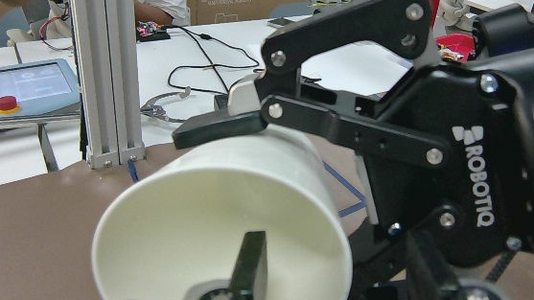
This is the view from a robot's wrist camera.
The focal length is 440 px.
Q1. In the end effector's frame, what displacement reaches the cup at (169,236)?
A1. That's 0.062 meters to the left, 0.007 meters up and 0.002 meters back.

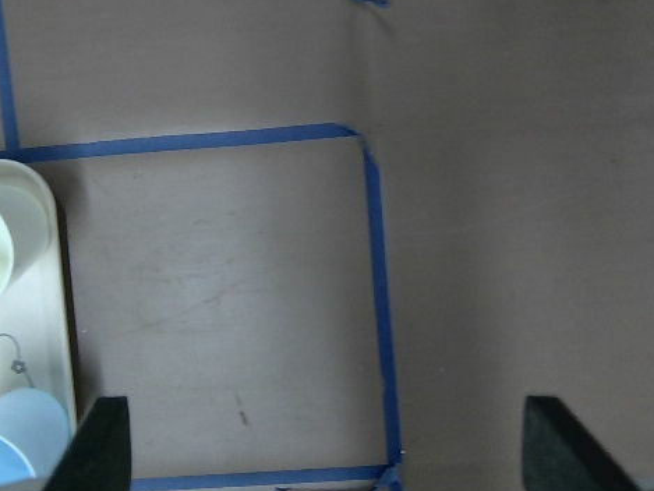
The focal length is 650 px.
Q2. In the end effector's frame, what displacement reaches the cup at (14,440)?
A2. That's 0.170 meters to the left, 0.120 meters down and 0.202 meters forward.

